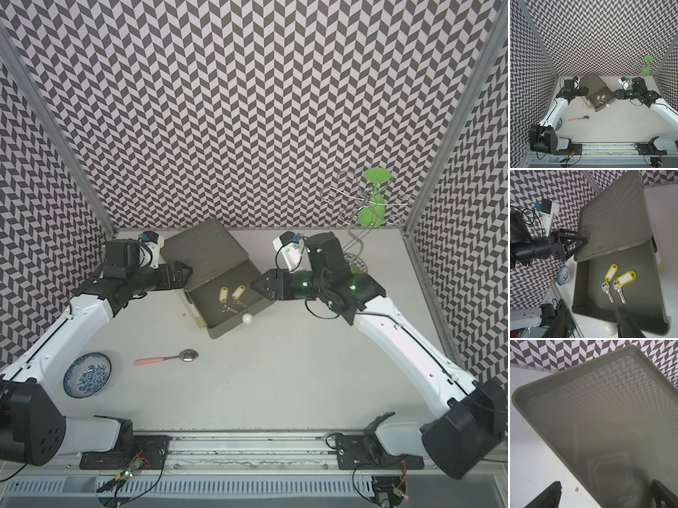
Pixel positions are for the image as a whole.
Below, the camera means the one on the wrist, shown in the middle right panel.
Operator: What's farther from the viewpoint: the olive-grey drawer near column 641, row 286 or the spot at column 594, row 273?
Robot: the spot at column 594, row 273
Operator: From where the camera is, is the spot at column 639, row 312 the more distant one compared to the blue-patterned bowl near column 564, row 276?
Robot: no
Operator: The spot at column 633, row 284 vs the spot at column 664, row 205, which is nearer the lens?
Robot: the spot at column 633, row 284
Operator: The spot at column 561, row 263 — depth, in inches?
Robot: approximately 28.6 inches
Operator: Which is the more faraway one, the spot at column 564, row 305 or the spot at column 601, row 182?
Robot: the spot at column 601, row 182
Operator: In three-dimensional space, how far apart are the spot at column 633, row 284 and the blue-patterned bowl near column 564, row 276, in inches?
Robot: approximately 18.2 inches
